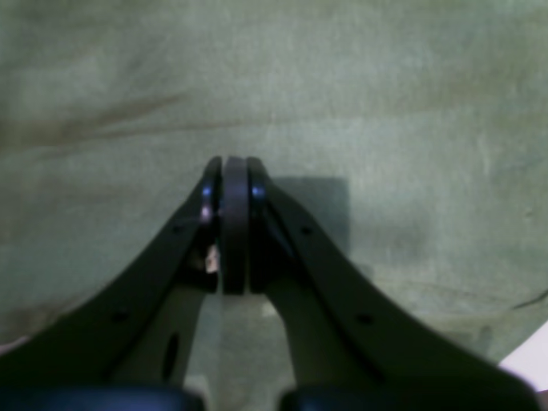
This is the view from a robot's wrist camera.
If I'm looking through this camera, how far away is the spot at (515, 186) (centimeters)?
The spot at (515, 186) sits about 13.3 cm away.
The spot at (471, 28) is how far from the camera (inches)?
4.6 in from the camera.
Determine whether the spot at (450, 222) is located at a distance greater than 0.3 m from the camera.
no
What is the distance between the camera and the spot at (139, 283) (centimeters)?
The spot at (139, 283) sits about 6.3 cm away.
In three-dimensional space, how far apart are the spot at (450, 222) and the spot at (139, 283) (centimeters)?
Roughly 12.4 cm in a straight line.
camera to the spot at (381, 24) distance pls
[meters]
I'd say 0.117 m.
